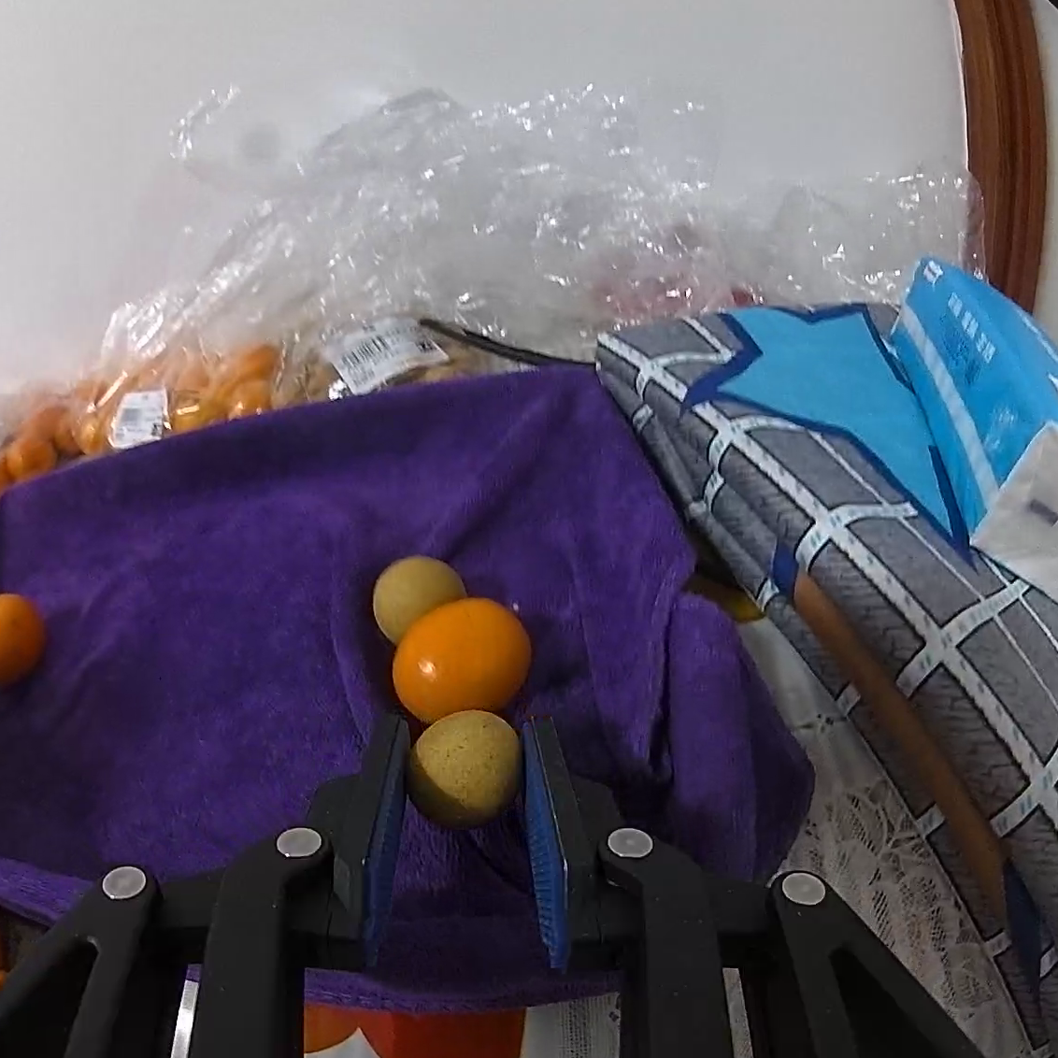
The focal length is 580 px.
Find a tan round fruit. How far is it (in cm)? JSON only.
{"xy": [465, 759], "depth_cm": 10.8}
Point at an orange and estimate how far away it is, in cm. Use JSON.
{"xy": [465, 658], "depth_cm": 13.9}
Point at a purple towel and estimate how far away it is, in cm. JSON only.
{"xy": [201, 573], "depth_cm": 21.9}
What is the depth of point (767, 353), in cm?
19.1
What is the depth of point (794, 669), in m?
0.15
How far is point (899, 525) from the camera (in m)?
0.13
